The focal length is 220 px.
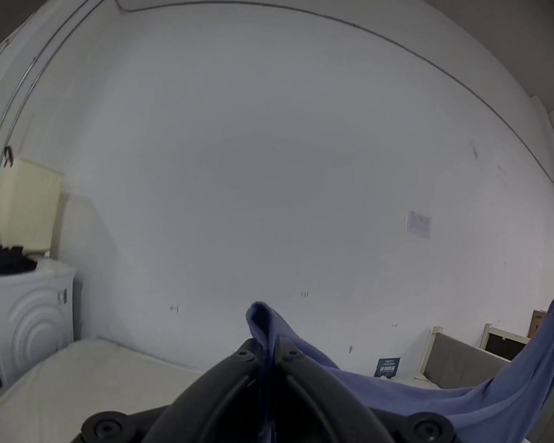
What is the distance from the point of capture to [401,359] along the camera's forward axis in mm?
1100

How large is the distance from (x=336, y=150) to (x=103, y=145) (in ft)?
4.692

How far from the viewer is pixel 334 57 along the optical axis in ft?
4.353

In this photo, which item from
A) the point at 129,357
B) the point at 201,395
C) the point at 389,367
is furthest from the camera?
the point at 389,367

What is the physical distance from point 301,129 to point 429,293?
131.0 cm

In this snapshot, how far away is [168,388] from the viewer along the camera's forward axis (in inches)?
25.29

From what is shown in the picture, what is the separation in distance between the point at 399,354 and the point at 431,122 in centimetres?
170.6

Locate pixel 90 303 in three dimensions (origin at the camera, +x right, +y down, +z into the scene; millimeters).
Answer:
(-1093, 453, 927)

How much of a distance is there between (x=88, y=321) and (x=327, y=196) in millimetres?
1591

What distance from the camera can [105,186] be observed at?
3.396ft

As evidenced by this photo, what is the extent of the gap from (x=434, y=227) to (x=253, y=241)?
1184 mm

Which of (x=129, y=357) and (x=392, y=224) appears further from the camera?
(x=392, y=224)

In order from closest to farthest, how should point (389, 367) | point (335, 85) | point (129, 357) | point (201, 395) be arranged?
1. point (201, 395)
2. point (129, 357)
3. point (389, 367)
4. point (335, 85)

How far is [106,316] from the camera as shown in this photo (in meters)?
0.930

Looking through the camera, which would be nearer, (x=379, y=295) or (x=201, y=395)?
(x=201, y=395)

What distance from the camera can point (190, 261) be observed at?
104.1 centimetres

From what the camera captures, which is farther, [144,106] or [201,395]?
[144,106]

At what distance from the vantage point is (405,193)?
1.246 meters

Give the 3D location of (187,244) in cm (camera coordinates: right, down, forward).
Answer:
(-45.3, 10.9, 105.0)

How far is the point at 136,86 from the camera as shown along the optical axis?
3.725ft

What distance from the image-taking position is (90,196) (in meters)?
1.017

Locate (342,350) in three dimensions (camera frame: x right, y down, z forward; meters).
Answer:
(0.380, 0.718, 1.067)

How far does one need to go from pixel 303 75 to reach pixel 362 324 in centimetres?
158.2
